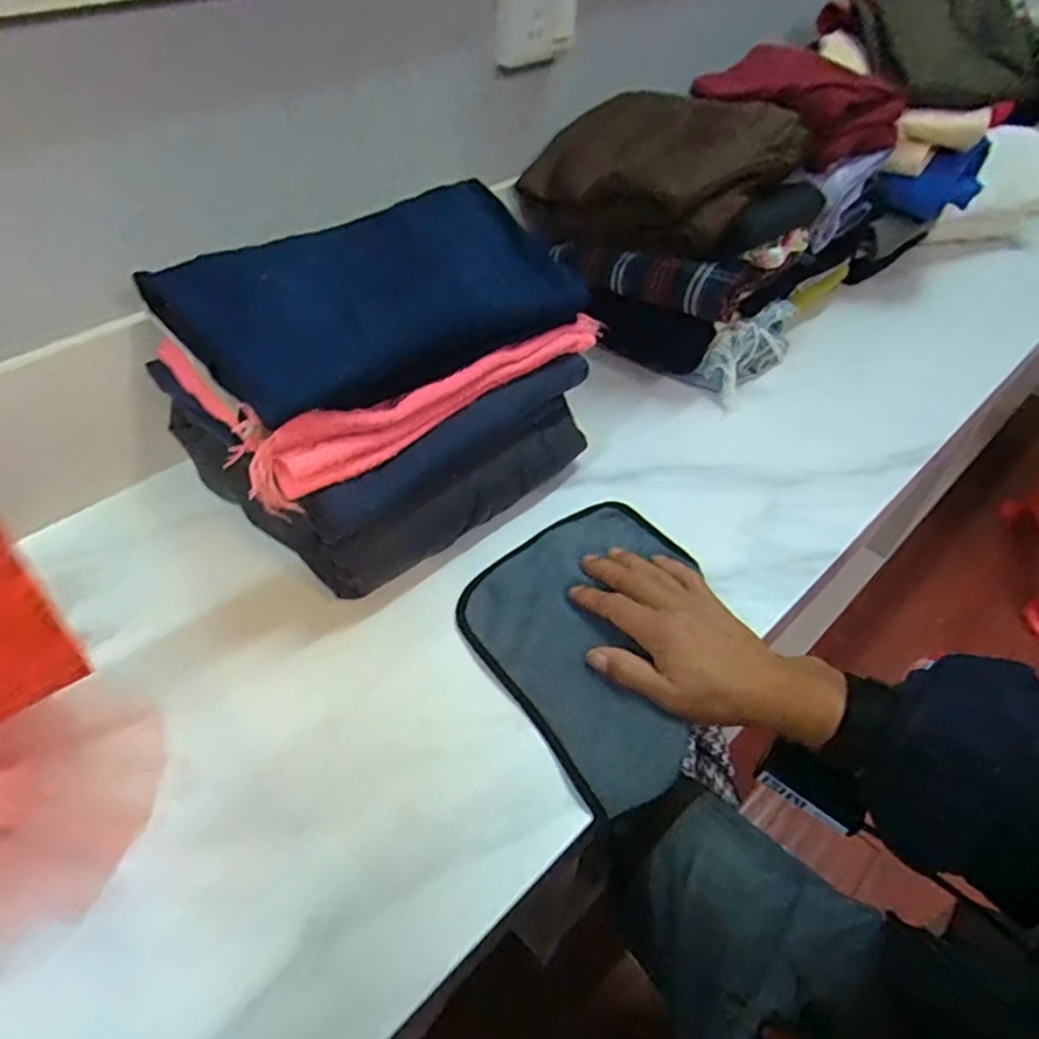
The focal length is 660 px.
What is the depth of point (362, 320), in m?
0.50
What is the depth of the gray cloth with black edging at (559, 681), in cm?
50.6
